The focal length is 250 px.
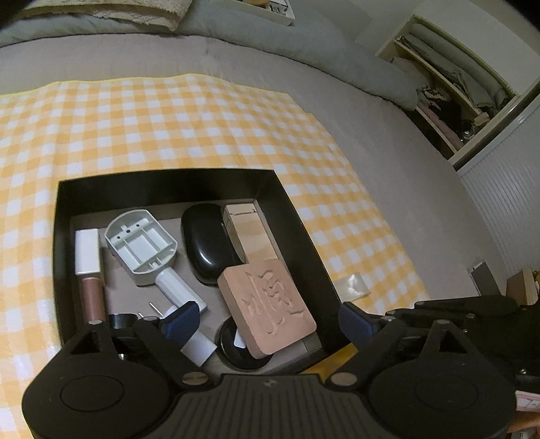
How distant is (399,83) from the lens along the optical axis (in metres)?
1.005

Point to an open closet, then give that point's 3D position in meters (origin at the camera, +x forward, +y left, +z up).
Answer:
[449, 88], at (0.964, -1.045, 0.922)

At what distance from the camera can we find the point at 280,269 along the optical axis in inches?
8.99

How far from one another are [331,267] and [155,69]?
19.24 inches

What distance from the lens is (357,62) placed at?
0.859 m

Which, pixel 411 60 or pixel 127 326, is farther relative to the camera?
pixel 411 60

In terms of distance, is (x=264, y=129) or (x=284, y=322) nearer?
(x=284, y=322)

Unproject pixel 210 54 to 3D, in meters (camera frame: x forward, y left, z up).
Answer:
(0.507, 0.154, 0.506)

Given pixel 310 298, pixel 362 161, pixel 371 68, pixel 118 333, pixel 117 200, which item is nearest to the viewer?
pixel 118 333

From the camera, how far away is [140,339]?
8.0 cm

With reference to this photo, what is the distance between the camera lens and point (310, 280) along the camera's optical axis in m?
0.221

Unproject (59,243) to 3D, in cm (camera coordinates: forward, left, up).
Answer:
(13.0, 14.5, 0.2)

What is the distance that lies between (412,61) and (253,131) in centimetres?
153.7

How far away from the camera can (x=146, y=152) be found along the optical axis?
0.268m

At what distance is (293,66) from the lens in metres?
0.719

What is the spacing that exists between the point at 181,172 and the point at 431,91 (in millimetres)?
1652

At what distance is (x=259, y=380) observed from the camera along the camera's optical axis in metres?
0.062

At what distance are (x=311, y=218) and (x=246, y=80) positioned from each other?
39.6 cm
